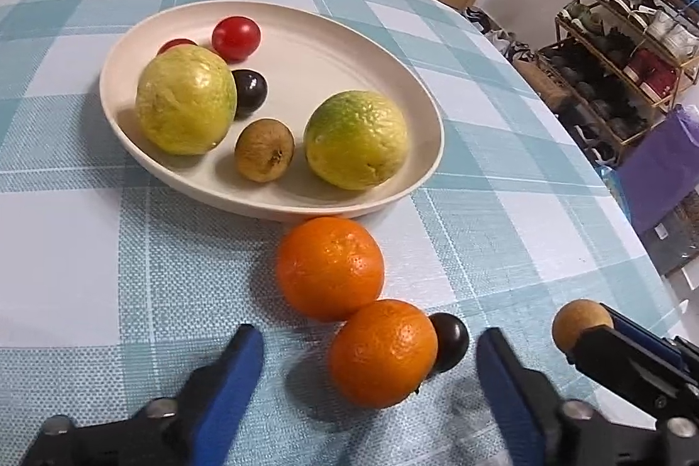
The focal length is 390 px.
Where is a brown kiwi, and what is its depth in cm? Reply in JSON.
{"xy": [264, 149], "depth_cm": 19.1}
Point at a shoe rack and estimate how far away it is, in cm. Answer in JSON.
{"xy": [644, 24], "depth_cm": 132.5}
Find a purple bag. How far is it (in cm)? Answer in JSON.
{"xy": [669, 162], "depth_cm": 133.8}
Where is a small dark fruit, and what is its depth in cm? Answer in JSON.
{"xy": [451, 343], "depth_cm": 16.8}
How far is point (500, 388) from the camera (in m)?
0.12
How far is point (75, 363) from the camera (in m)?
0.12
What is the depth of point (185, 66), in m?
0.16
